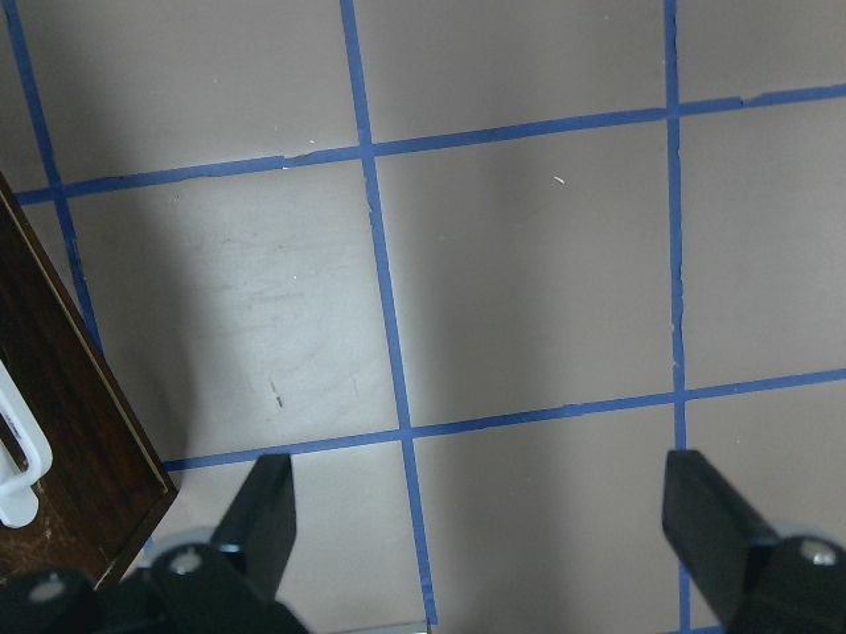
- how far till the fingertips are even with the handle
Round it.
- 17 cm
- Gripper-to-handle alignment offset, please. Round it.
- 25 cm left, 11 cm down
